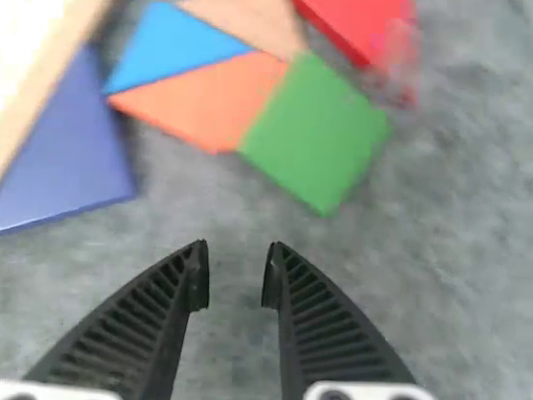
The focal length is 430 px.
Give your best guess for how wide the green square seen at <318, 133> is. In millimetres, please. Somewhere near 36 millimetres.
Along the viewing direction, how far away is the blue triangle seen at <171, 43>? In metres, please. Estimated at 0.132 metres.
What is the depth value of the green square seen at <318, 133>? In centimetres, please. Roughly 12.7 centimetres from the viewpoint.
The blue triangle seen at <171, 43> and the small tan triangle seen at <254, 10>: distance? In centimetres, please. My estimate is 2.9 centimetres.
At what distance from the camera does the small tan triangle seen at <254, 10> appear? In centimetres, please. 13.8 centimetres from the camera.
